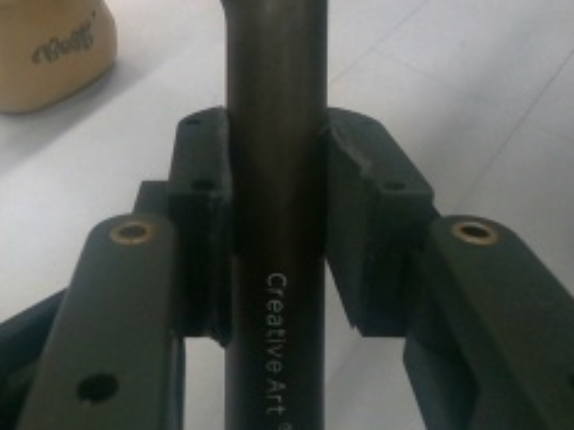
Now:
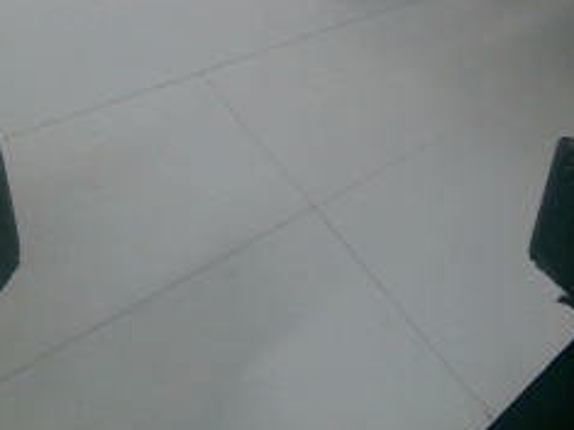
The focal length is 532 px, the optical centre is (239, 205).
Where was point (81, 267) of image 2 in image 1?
out of view
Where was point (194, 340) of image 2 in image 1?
out of view
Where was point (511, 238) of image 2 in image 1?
out of view
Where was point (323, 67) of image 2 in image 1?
hidden
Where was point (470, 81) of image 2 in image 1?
hidden
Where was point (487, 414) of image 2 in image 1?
out of view
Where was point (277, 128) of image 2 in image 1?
out of view
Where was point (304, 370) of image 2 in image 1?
out of view
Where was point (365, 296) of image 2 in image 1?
out of view
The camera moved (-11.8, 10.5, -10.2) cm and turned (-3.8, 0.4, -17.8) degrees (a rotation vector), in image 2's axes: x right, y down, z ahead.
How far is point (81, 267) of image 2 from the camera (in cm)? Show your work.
Match in image 1: out of view, so can't triangulate
Depth by eye ≈ 19.8 cm
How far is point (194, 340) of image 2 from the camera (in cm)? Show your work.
Match in image 1: out of view, so can't triangulate
Depth by eye ≈ 19.2 cm
